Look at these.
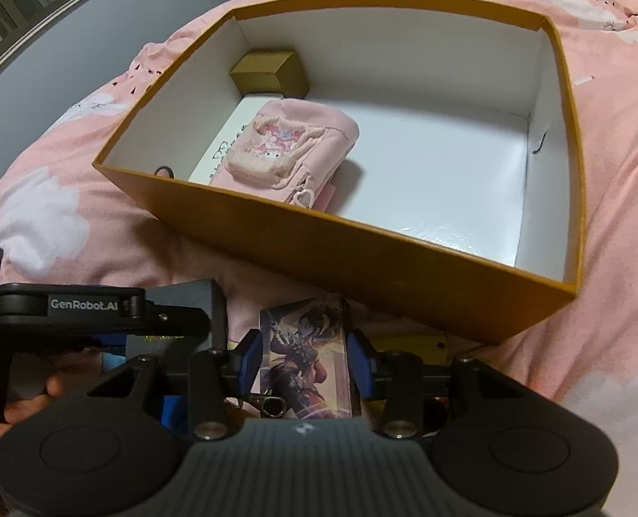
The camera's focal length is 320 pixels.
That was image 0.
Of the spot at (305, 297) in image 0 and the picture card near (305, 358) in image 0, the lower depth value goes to the picture card near (305, 358) in image 0.
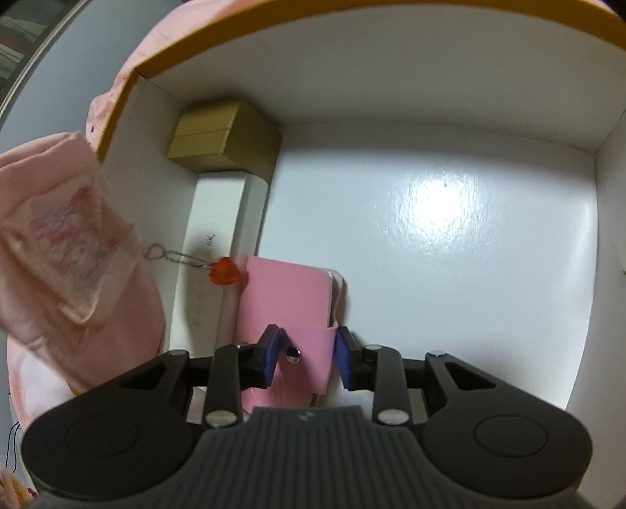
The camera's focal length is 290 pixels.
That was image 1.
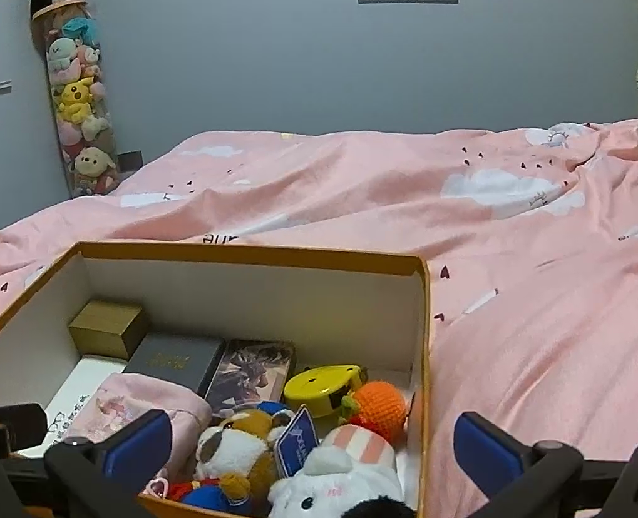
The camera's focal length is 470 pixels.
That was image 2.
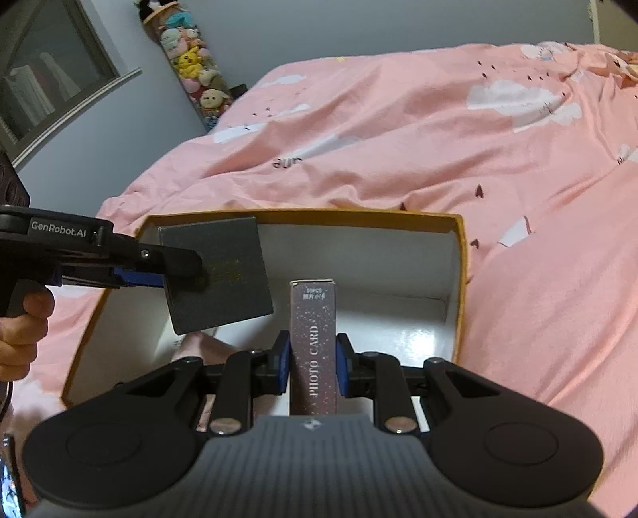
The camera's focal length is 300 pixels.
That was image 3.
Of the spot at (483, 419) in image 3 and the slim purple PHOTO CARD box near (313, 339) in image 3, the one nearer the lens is the spot at (483, 419) in image 3.
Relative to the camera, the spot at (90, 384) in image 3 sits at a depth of 21.7 cm.
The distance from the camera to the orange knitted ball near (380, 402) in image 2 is 31.1 cm.
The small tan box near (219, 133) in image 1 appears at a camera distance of 16.0 cm.
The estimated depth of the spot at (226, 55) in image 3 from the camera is 154.6 cm.
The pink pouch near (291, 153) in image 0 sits 21.8 cm from the camera.
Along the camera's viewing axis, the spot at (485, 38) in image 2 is 176.3 cm out.
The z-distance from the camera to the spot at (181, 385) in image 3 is 7.1 cm.
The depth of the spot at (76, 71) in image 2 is 175.1 cm.
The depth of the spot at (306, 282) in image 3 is 14.3 cm.
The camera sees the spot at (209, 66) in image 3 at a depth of 153.6 cm.
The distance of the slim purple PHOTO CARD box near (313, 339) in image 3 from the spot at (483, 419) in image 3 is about 8.8 cm.
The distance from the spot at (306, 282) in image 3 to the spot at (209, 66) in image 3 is 203.9 cm.
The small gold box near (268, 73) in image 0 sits 27.1 cm from the camera.
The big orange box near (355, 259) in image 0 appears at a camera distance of 14.2 cm.
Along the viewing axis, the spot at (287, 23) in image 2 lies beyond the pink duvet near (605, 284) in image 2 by 153.2 cm.
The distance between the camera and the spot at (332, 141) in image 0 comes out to 21.7 cm.
